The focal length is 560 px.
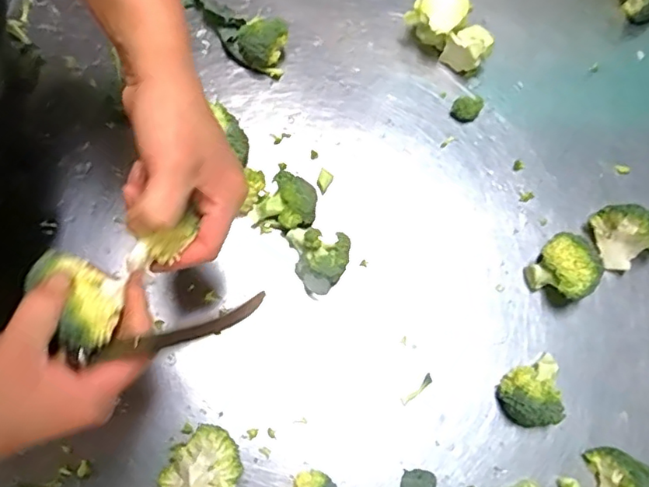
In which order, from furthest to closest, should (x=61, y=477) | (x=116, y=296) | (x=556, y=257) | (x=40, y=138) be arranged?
(x=40, y=138)
(x=556, y=257)
(x=61, y=477)
(x=116, y=296)

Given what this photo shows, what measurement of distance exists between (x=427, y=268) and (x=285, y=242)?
0.437ft

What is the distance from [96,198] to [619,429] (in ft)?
1.659

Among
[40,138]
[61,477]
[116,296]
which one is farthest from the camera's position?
[40,138]

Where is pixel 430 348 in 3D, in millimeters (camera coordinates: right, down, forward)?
(93, 93, 493)

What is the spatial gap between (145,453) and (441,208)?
0.340m

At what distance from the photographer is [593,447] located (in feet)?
1.540

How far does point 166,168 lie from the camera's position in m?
0.308

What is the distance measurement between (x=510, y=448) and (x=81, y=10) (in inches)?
24.02

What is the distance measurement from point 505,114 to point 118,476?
486 millimetres

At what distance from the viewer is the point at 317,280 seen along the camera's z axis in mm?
475

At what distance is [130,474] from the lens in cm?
44.1

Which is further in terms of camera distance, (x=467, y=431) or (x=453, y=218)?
(x=453, y=218)

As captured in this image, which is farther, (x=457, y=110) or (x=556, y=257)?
(x=457, y=110)

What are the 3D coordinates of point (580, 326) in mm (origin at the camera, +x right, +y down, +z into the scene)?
(231, 75, 508)

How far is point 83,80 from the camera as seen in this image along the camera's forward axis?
1.807ft

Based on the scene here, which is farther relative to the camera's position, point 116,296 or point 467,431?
point 467,431

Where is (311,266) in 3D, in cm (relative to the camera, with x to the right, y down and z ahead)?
(-1.1, 2.0, 47.5)

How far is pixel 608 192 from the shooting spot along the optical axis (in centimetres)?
54.5

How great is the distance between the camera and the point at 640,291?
0.522m

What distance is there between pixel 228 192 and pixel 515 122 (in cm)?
34.5

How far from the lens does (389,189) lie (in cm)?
54.4

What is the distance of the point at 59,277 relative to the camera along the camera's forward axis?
310 mm
